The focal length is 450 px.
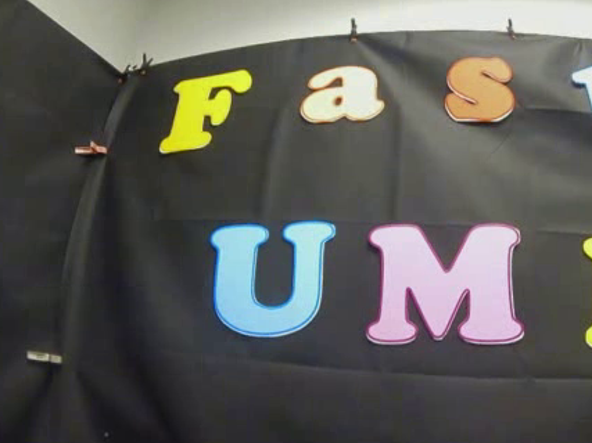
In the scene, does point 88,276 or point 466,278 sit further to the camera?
point 88,276

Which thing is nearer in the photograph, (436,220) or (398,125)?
(436,220)

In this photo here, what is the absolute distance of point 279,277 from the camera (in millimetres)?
1138

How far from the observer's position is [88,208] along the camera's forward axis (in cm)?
148.2

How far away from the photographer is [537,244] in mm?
977

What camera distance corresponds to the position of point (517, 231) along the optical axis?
1010mm

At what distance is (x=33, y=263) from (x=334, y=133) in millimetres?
1043

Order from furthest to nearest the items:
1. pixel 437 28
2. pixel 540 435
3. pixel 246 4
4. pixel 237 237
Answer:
pixel 246 4, pixel 437 28, pixel 237 237, pixel 540 435

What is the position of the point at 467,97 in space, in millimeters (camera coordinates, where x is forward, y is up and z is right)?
(1275, 452, 497)

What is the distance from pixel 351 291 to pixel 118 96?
4.749 ft

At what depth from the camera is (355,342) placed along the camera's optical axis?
0.99 meters

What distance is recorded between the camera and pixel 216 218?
1297mm

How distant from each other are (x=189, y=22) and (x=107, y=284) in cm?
175.4

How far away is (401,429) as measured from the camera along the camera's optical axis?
869 millimetres

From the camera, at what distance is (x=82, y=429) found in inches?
45.00

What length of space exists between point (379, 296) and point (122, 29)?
2.43 m

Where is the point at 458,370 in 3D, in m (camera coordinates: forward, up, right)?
(0.890, -0.369, 0.347)

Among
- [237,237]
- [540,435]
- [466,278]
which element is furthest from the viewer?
[237,237]

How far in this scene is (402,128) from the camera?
4.184 ft

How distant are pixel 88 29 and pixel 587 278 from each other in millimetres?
2653

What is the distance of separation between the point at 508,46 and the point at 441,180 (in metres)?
0.70

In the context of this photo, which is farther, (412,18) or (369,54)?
(412,18)

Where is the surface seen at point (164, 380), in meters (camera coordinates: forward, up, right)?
(1.113, -0.462, -0.370)
